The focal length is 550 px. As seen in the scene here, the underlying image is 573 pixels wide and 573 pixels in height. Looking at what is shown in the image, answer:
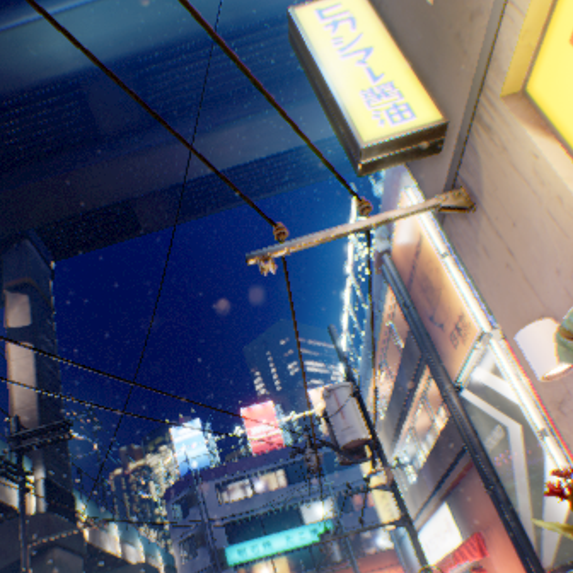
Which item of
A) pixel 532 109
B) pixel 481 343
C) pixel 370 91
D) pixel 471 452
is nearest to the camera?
pixel 532 109

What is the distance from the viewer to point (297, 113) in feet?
93.2

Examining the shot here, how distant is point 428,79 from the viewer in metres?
6.18

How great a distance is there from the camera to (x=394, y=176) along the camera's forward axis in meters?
15.6

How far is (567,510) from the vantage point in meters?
10.3

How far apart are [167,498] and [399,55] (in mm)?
39923

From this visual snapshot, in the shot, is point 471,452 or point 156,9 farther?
point 156,9

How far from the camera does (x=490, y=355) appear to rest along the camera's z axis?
11.9m

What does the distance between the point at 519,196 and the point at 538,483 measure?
828 centimetres

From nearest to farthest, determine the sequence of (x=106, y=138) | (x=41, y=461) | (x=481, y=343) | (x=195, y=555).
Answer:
(x=481, y=343) < (x=41, y=461) < (x=106, y=138) < (x=195, y=555)

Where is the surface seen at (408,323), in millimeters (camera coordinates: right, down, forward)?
(3380, 1196, 16127)

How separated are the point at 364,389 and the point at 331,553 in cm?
868

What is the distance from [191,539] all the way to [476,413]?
1232 inches

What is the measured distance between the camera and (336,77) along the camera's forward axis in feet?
21.4

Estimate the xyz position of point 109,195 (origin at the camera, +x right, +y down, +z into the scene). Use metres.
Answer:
(-9.12, -4.45, 28.23)

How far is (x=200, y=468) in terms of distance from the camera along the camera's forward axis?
1547 inches

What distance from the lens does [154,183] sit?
93.9 feet

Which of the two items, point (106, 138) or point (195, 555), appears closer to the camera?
point (106, 138)

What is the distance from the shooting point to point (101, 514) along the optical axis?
91.8 feet

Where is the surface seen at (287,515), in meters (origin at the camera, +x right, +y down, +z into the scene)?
(0.07, 16.67, 37.44)

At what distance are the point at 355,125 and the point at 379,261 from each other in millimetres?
11322

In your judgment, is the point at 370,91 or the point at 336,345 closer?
the point at 370,91

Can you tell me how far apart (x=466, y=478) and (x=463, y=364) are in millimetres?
4904
